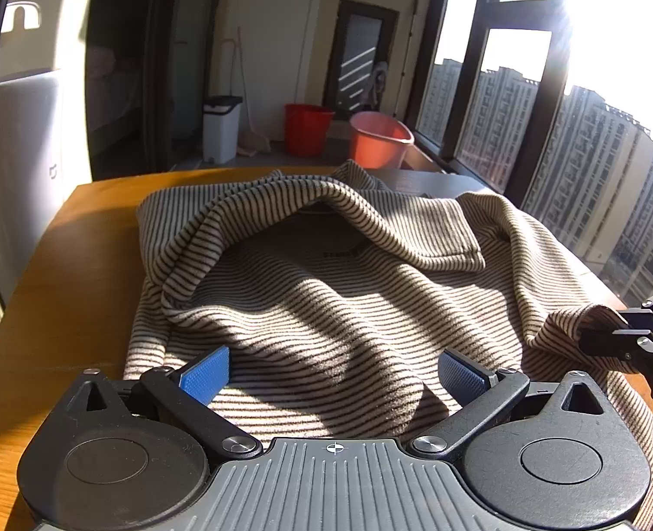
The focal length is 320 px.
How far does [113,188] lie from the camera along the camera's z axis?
0.29m

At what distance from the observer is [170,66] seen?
1.17 metres

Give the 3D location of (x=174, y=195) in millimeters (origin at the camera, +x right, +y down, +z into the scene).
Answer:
(-112, -52, 216)

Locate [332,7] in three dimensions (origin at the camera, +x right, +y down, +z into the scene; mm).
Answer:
(32, -1855, 1783)

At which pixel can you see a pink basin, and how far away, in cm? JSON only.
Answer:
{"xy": [381, 140], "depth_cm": 181.3}

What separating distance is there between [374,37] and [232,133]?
1293 mm

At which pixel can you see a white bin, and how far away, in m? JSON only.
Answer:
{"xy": [220, 129], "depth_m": 1.684}

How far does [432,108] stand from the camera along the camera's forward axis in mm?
2104

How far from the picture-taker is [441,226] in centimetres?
26.1

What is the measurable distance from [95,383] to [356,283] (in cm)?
16.5

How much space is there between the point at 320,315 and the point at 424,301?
2.82 inches

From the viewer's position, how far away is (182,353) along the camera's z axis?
142 mm

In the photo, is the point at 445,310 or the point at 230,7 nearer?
the point at 445,310

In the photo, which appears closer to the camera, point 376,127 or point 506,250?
point 506,250

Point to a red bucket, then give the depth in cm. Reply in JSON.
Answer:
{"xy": [307, 129], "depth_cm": 197.8}

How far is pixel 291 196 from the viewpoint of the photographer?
17.9cm

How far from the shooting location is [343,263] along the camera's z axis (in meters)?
0.23

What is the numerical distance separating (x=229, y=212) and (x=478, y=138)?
1.82 metres

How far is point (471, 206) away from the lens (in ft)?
1.01

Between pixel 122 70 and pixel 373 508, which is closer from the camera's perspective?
pixel 373 508

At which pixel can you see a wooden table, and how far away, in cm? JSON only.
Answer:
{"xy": [73, 254], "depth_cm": 20.1}
